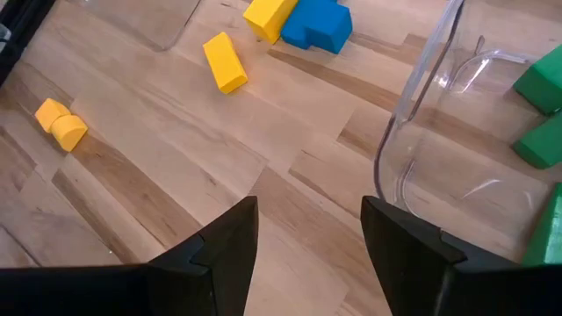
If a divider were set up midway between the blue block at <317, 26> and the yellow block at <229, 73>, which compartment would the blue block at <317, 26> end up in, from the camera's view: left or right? right
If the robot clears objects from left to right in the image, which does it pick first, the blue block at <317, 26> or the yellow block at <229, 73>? the yellow block
